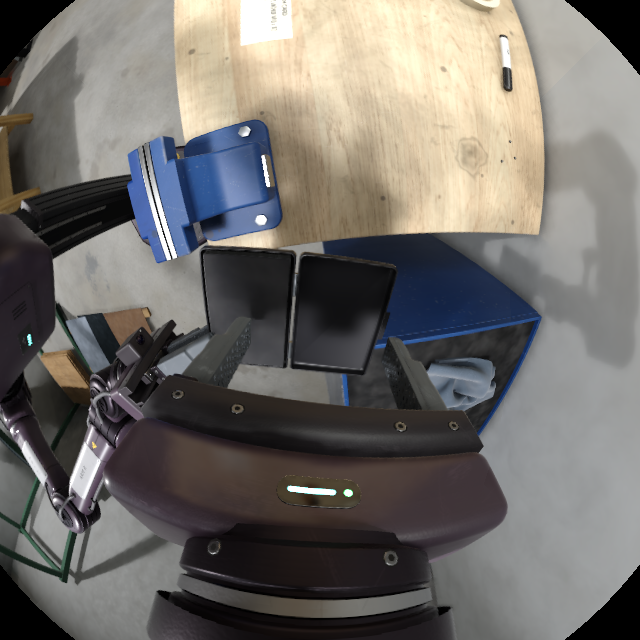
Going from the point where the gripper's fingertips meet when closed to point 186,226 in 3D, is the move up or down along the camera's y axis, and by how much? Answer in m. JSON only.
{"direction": "up", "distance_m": 0.116}

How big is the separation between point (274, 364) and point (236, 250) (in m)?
0.107

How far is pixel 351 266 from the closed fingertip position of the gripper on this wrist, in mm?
59

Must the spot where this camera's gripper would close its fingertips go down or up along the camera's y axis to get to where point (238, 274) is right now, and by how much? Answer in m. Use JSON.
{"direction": "up", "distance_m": 0.047}

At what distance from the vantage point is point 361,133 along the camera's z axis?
27.0cm

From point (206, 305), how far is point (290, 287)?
0.233ft

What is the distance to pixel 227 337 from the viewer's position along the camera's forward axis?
0.418ft

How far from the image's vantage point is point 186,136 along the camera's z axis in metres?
0.252

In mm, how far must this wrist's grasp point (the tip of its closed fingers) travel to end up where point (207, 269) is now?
96

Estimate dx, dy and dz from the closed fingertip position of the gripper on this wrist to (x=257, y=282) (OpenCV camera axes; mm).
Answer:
(-44, -41, 7)

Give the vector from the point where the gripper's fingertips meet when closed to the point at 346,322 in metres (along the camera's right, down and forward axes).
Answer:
(0.023, -0.012, 0.037)

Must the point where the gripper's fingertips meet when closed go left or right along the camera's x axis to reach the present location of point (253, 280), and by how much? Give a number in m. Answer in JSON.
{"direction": "left", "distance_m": 0.047}

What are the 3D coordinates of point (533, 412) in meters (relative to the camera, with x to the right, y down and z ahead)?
(0.521, 0.226, 0.398)

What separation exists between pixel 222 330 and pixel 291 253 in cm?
8.8

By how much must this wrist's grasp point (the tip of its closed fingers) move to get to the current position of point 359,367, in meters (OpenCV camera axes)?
(0.039, 0.032, 0.065)

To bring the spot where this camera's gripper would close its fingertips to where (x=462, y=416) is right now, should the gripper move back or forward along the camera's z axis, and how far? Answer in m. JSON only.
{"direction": "back", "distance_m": 0.090}

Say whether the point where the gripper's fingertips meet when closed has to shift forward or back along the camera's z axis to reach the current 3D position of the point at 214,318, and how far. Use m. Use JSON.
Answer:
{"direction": "forward", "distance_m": 0.022}

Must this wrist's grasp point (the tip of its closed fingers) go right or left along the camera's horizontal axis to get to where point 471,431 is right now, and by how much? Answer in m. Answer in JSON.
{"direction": "right", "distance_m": 0.053}

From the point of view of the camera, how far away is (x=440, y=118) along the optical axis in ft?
0.809

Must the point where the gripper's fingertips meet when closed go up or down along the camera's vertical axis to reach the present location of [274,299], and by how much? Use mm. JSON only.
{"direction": "up", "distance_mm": 29}
